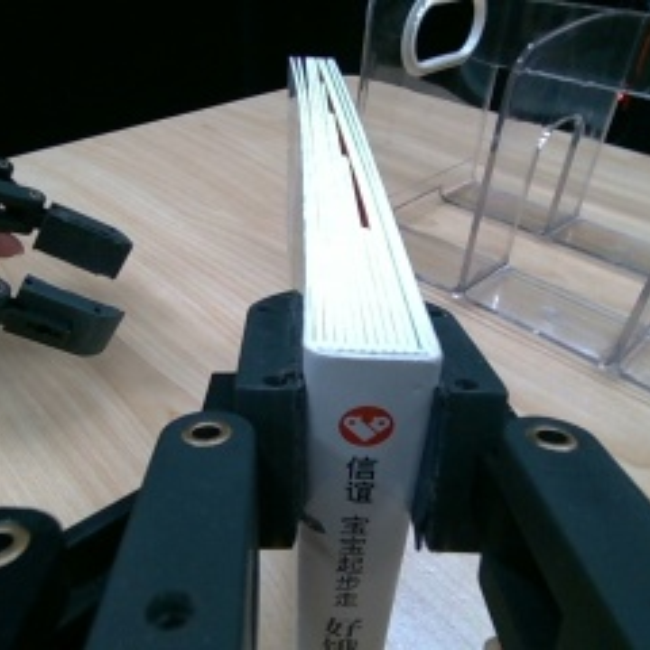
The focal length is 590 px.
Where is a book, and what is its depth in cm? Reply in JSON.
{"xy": [361, 285], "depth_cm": 8.8}
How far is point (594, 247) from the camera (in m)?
0.357
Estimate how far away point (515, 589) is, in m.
0.070
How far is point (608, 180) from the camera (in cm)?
44.3
